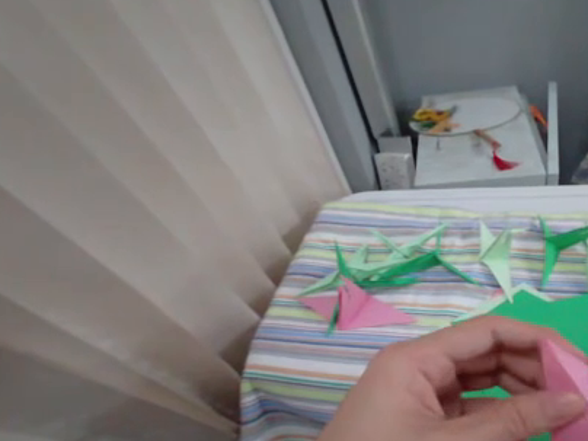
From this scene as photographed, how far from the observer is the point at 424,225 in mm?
527

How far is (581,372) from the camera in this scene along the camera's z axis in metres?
0.143

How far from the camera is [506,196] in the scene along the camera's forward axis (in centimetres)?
54.8

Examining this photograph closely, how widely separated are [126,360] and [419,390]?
12.61 inches

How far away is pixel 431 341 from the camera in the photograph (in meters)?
0.163

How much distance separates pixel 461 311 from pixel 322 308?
140 millimetres

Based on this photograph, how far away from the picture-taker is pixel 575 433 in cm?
13.8

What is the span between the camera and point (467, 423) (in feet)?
0.464

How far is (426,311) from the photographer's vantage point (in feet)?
1.357

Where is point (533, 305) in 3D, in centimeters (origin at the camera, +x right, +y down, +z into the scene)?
(21.7, 10.0, 37.9)

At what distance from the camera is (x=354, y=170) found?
37.44 inches

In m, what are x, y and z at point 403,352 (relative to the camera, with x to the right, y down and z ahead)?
(0.039, 0.066, 0.164)

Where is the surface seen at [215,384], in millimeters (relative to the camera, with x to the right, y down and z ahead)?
(-74, 207, 450)

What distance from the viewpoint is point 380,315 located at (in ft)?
1.403
